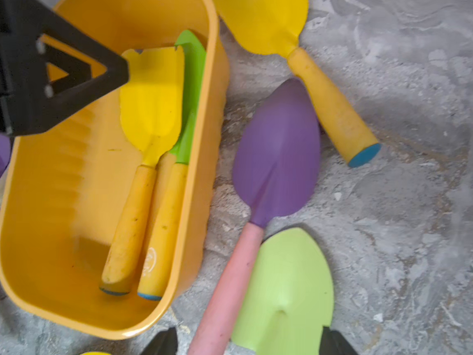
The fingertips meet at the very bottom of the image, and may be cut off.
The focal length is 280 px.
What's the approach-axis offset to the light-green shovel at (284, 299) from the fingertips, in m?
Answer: 0.096 metres
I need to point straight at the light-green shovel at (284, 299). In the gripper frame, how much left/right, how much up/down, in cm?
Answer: Right 2.5 centimetres and down 8.3 centimetres
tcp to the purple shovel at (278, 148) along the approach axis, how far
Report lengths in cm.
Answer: 15.2 centimetres
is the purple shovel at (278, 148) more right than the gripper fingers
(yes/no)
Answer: Yes
